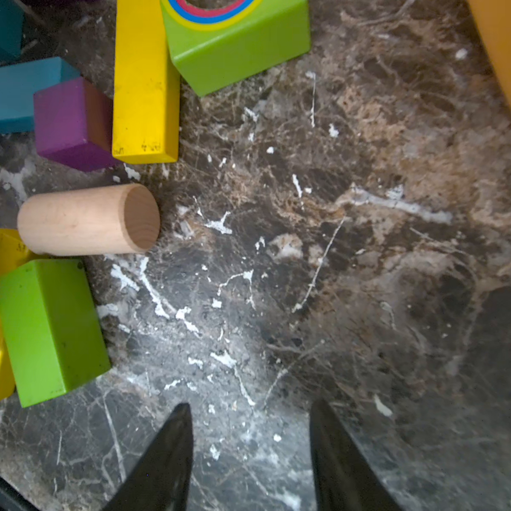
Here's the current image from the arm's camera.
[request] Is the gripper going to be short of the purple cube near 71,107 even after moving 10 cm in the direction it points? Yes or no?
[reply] no
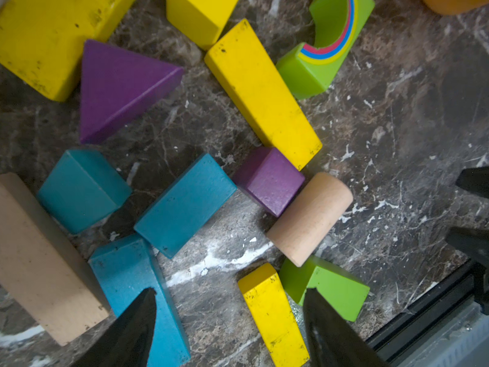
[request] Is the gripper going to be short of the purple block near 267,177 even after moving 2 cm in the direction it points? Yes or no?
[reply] yes
